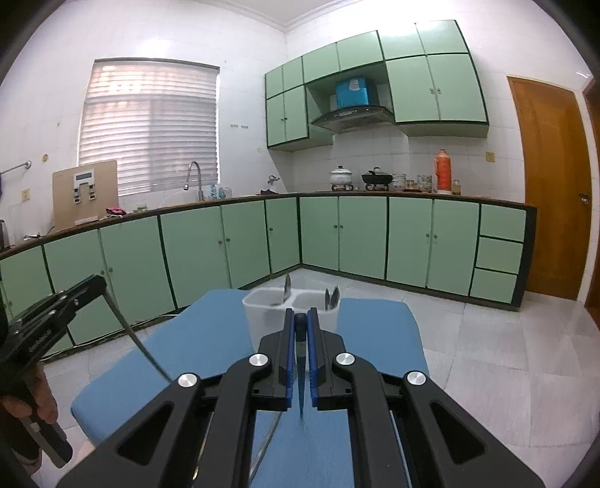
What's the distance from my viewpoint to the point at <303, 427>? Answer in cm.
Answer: About 24.9 cm.
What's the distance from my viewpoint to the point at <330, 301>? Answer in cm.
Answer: About 36.5 cm.
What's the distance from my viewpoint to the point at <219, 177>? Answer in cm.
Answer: About 219.9 cm.
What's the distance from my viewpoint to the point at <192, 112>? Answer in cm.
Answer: About 181.1 cm.
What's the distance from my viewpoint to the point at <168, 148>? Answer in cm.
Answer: About 172.6 cm.
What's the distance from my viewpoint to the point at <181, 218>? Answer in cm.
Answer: About 145.8 cm.
